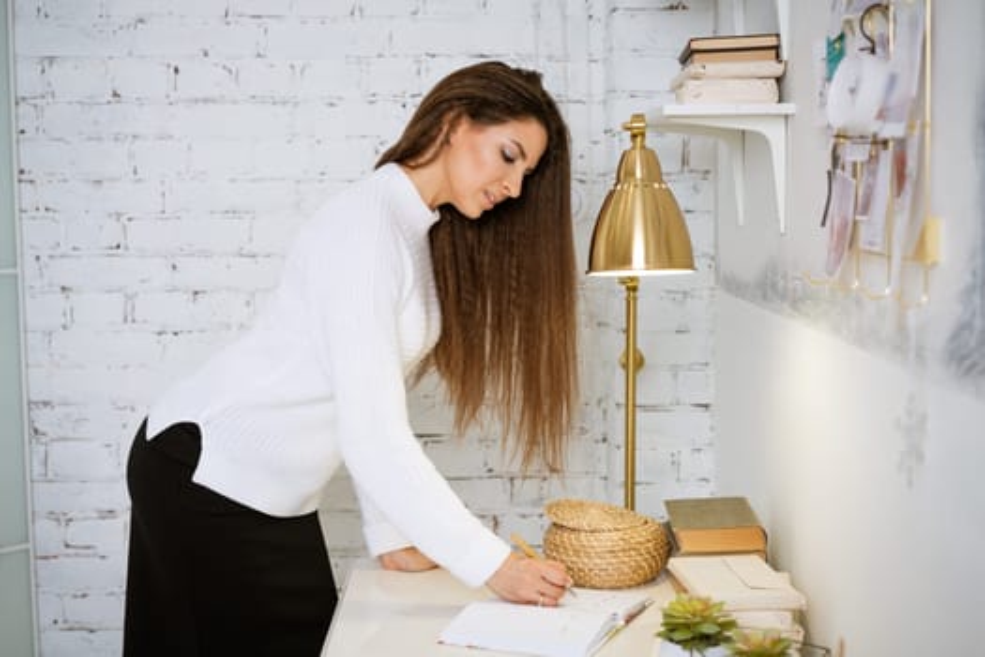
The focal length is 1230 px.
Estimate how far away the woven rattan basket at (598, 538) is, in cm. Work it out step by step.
Edges: (542, 542), (669, 542)
Real span ≈ 18.4 cm
Span in the image = 669 - 542 = 127 px
Depth = focal length · real span / span in the image = 1230 · 18.4 / 127 = 178.2 cm
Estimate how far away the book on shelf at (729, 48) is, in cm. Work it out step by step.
Edges: (681, 52), (780, 45)
Real span ≈ 16.0 cm
Span in the image = √((780 - 681)² + (52 - 45)²) = 99 px
Depth = focal length · real span / span in the image = 1230 · 16.0 / 99 = 198.8 cm
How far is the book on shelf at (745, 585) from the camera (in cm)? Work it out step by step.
Edges: (668, 564), (806, 605)
Real span ≈ 19.0 cm
Span in the image = √((806 - 668)² + (605 - 564)²) = 144 px
Depth = focal length · real span / span in the image = 1230 · 19.0 / 144 = 162.3 cm
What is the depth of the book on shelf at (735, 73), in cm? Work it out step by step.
Edges: (676, 76), (785, 66)
Real span ≈ 17.4 cm
Span in the image = √((785 - 676)² + (76 - 66)²) = 109 px
Depth = focal length · real span / span in the image = 1230 · 17.4 / 109 = 196.3 cm
